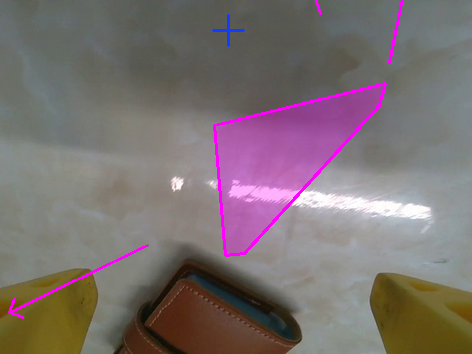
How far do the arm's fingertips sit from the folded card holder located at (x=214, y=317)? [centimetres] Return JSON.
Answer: {"answer_cm": 6.5}
